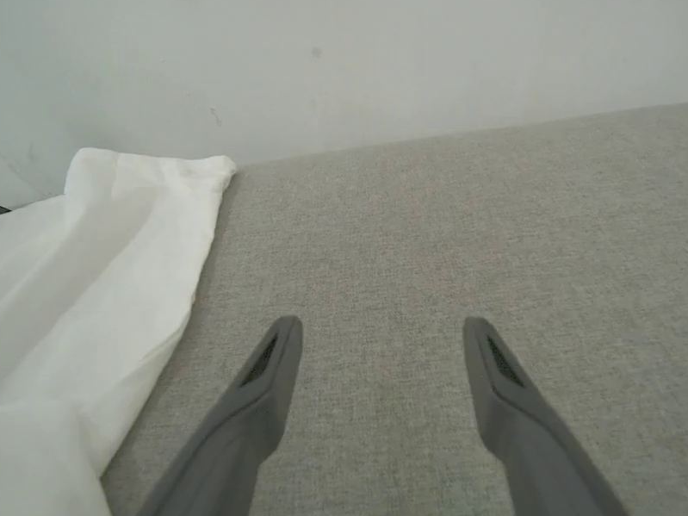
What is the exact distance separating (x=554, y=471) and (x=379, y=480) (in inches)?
3.36

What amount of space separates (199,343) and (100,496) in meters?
0.072

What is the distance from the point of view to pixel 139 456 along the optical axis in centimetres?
16.0

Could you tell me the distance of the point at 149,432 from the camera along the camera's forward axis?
167 millimetres

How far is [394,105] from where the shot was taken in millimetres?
479

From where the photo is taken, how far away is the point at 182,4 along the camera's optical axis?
425mm

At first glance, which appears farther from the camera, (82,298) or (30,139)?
(30,139)

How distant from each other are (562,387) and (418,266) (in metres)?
0.088

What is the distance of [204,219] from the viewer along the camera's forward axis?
0.884 ft

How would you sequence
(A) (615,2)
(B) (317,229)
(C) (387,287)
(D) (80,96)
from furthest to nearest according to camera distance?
(D) (80,96) → (A) (615,2) → (B) (317,229) → (C) (387,287)

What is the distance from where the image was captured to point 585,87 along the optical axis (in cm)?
45.0

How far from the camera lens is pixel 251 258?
24.2 centimetres

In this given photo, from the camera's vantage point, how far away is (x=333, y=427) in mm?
153

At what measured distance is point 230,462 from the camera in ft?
0.227

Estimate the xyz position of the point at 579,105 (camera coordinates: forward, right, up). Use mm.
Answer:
(463, 268, 174)

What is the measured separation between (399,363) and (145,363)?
0.102 m

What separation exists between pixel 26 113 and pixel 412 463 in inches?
22.89

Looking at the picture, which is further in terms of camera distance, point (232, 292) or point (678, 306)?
point (232, 292)

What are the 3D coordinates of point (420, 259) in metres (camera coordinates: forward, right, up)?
(0.213, 0.039, -0.001)

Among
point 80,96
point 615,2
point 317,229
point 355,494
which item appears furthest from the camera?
point 80,96

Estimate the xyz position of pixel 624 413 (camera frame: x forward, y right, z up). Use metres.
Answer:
(0.134, 0.096, -0.053)

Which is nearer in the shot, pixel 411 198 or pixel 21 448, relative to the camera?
pixel 21 448

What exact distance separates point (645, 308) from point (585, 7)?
37.5 cm
